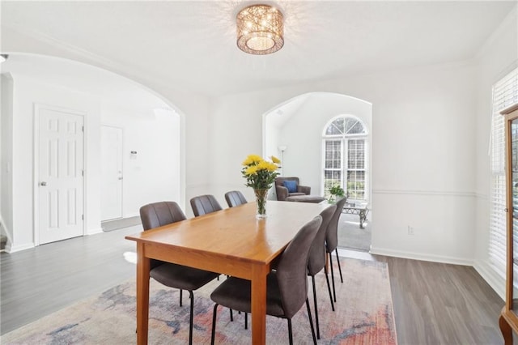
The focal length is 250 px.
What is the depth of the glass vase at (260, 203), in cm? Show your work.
Edges: (261, 188), (261, 218)
True size ≈ 26.3 cm
Size in the image = 218 − 188 = 30 px
Depth = focal length × true size ÷ size in the image = 250 × 26.3 ÷ 30 = 219.2 cm
